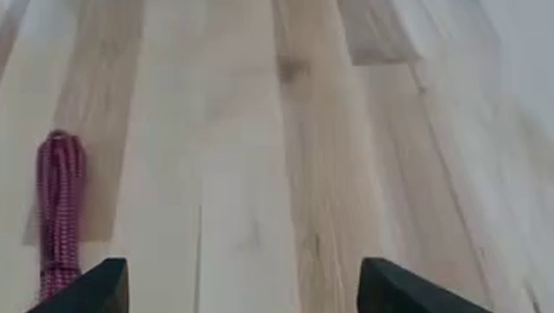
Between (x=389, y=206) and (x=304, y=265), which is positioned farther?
(x=389, y=206)

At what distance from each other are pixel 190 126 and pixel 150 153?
0.029m

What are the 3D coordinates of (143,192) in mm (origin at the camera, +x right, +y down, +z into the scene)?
(-69, 18, 278)

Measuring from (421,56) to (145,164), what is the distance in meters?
0.174

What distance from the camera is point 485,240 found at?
0.855ft

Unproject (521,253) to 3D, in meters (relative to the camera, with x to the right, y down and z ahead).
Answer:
(0.104, 0.042, 0.257)

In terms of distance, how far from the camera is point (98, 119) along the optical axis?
1.031 ft

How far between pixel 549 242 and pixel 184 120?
0.187 meters

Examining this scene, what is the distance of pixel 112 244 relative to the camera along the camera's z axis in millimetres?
258

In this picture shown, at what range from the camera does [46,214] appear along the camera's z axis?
263 millimetres

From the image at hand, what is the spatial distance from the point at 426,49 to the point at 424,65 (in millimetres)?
14

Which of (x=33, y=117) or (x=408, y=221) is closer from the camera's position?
(x=408, y=221)

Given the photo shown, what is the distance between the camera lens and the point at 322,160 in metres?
0.292

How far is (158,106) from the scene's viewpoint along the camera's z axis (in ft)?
1.051

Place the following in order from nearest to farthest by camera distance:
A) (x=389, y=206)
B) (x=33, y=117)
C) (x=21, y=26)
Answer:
(x=389, y=206) < (x=33, y=117) < (x=21, y=26)

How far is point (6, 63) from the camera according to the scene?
35.0 centimetres

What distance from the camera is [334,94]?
1.065 ft

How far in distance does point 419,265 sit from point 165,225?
0.117 metres

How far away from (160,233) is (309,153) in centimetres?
8.8

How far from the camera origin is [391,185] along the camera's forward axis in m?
0.282

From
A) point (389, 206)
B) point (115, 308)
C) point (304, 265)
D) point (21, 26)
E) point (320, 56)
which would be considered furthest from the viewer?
point (21, 26)

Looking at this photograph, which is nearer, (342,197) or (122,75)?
(342,197)

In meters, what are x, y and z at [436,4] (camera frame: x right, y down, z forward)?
(0.099, -0.096, 0.378)
